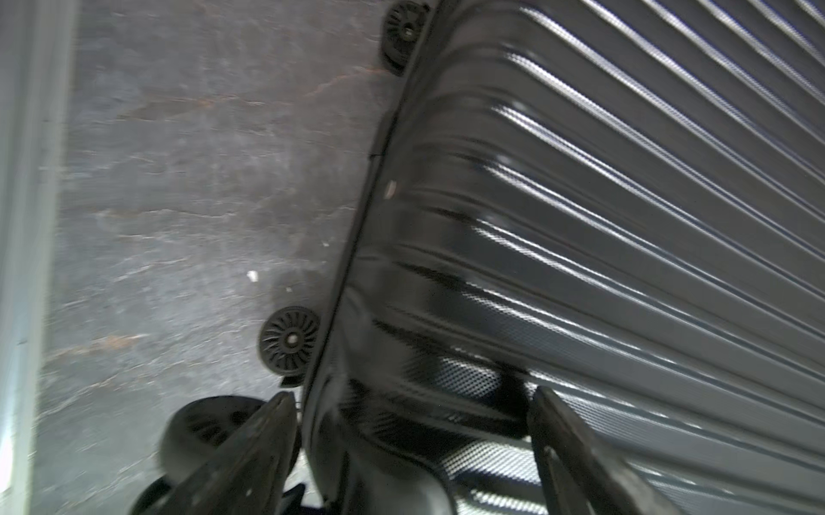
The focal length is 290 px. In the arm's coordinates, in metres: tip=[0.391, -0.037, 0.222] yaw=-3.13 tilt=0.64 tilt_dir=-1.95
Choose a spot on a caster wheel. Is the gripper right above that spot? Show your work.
Caster wheel: pixel (288, 337)
Spot straight below the gripper: (411, 412)
Offset right in the picture ≈ -0.063 m
Offset up in the picture ≈ -0.005 m, ignoring height (the point only appears above the landing spot because of the viewpoint)
Picture right, in the arm's axes = (cos(yaw), sin(yaw)) = (cos(-3.13), sin(-3.13)) = (-1.000, -0.012)
Picture up, in the arm's axes = (-sin(yaw), cos(yaw)) = (0.012, -1.000)
Move = offset right × picture right + offset up × picture up = -0.063 × (-1.000, -0.012) + (-0.005) × (0.012, -1.000) = (0.063, 0.006) m
Target = tip + move = (0.391, -0.037) + (0.063, 0.006) = (0.454, -0.031) m
Length of the move = √(0.063² + 0.006²) = 0.063 m
Lined up (within 0.02 m)? 0.063 ≥ 0.02, so no
